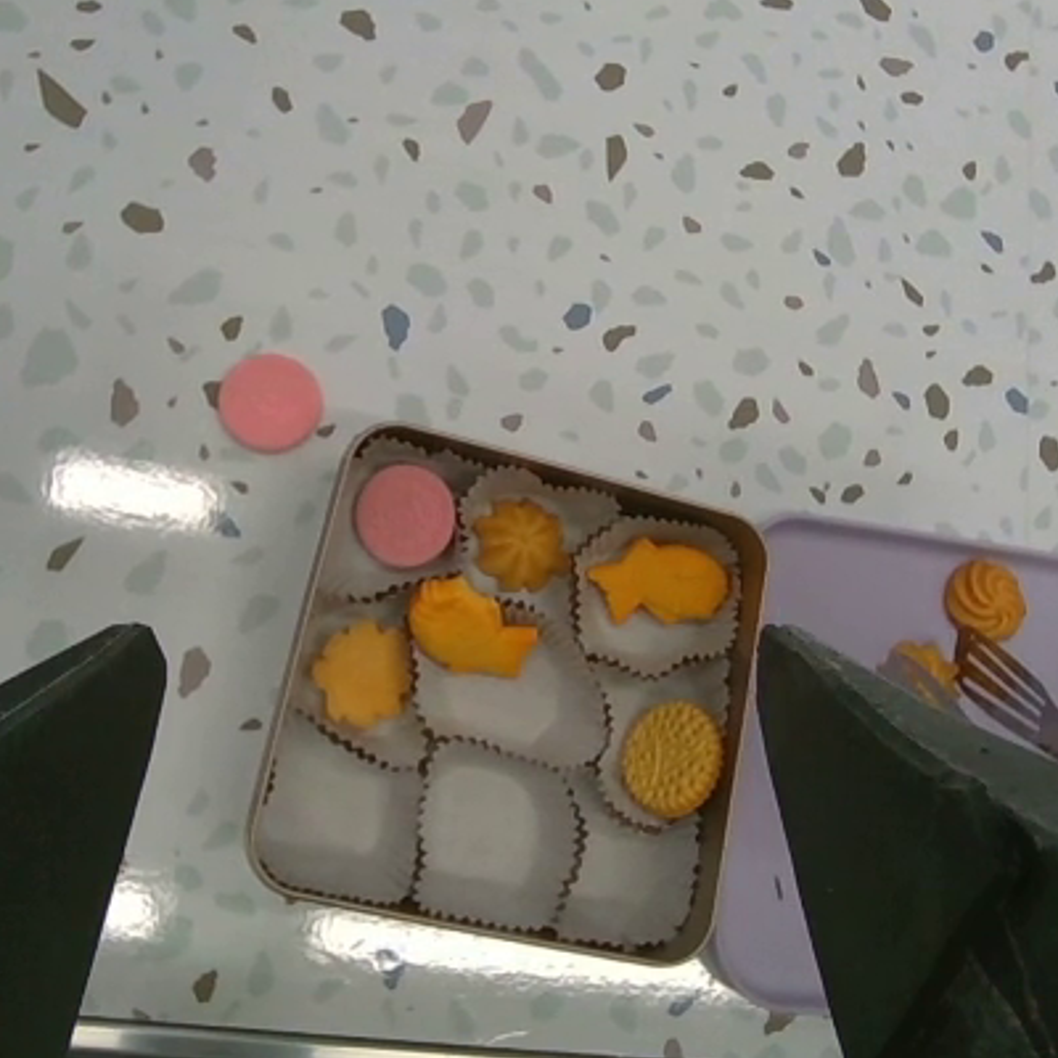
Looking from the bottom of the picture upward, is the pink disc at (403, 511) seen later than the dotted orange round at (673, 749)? yes
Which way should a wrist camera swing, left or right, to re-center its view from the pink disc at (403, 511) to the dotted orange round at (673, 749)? right
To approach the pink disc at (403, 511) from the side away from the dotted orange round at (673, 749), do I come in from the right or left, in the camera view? left
